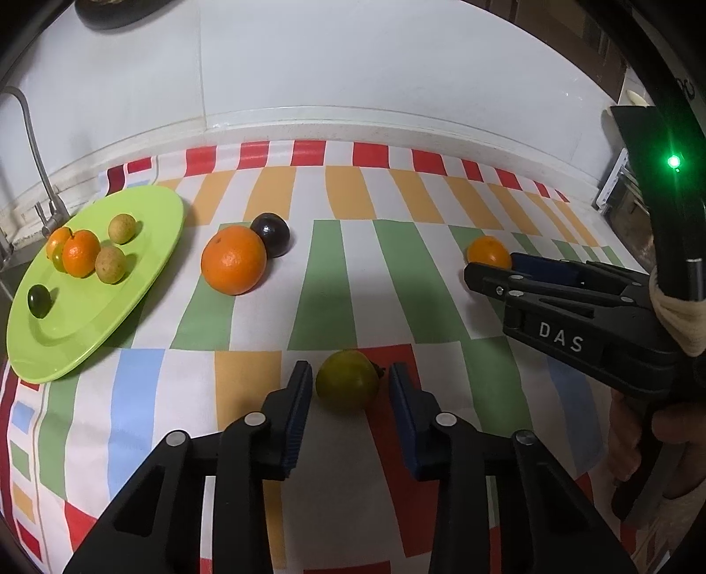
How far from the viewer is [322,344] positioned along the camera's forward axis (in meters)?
0.143

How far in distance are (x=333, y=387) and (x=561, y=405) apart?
0.148 m

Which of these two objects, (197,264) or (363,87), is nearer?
(197,264)

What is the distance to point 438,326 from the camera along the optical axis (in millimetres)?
157

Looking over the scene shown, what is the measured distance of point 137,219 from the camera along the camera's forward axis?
0.621 feet

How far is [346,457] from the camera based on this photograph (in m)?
0.107

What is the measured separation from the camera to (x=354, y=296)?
16.6cm

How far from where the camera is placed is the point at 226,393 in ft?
0.391

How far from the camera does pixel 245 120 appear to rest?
259 mm

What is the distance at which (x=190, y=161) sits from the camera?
25.9 centimetres

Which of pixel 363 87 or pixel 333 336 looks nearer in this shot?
pixel 333 336

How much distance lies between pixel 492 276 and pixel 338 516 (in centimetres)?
14.7

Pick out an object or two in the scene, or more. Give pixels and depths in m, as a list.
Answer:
- green plate (150,247): 0.161 m
- yellow-green fruit (347,380): 0.109 m

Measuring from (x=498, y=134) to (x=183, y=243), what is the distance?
42.2 centimetres

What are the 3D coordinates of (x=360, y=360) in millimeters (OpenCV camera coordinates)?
(5, 26, 115)

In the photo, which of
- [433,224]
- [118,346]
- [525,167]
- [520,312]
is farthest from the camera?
[525,167]

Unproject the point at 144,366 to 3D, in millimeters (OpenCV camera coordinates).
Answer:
(-117, 38, 119)

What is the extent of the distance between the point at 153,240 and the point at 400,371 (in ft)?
0.648
